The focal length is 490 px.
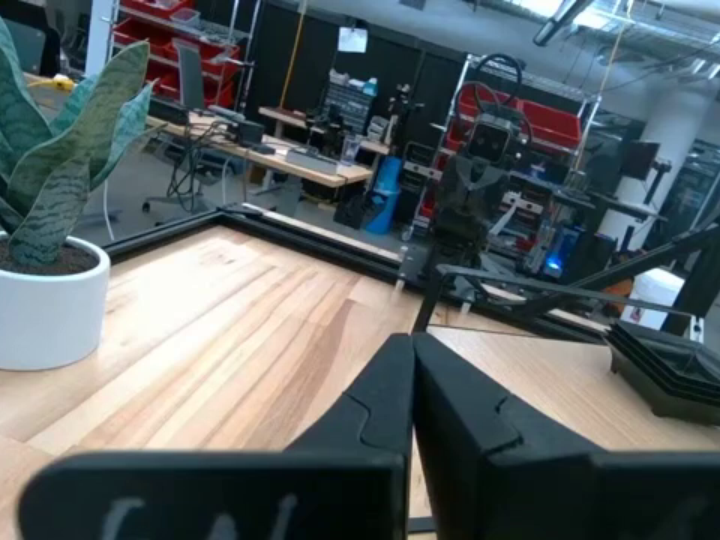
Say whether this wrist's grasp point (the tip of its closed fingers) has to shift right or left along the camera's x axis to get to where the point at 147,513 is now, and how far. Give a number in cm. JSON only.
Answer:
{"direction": "left", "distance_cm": 2.8}

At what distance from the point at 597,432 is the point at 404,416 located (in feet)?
0.566

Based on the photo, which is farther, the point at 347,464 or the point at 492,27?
the point at 492,27

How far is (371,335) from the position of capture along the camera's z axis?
581mm

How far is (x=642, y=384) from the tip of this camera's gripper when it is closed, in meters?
0.192

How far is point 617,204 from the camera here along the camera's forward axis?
3481 millimetres

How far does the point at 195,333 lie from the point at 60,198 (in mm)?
180

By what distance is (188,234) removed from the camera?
2.363 ft

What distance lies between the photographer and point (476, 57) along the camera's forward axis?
4587mm

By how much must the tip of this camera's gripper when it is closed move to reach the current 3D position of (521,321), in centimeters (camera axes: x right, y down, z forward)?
(24.4, 6.2, 65.7)

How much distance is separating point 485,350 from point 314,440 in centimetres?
20.4

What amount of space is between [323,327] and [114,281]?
9.05 inches

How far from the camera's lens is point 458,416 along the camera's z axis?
0.067 m

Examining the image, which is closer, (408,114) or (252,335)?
(252,335)

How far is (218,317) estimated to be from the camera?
1.682 ft

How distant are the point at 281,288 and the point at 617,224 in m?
3.654

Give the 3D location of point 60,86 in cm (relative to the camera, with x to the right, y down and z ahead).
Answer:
(-132.2, -81.3, 216.4)

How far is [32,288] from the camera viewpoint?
0.335 m

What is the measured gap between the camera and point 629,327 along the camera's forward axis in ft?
0.882

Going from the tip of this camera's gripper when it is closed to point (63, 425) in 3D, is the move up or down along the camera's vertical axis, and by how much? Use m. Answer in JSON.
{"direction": "down", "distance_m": 0.081}

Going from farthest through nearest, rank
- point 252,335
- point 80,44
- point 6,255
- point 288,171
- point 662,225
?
point 80,44 > point 662,225 > point 288,171 > point 252,335 > point 6,255

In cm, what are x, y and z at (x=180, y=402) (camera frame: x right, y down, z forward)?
(-13.6, 10.1, 37.0)

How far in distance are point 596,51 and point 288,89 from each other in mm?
2974

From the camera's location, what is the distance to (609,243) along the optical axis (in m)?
3.613

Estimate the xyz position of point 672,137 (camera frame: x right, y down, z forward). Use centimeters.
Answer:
(290.4, -123.2, 442.2)

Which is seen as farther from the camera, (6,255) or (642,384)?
(6,255)

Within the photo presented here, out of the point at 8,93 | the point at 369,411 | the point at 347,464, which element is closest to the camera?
the point at 347,464
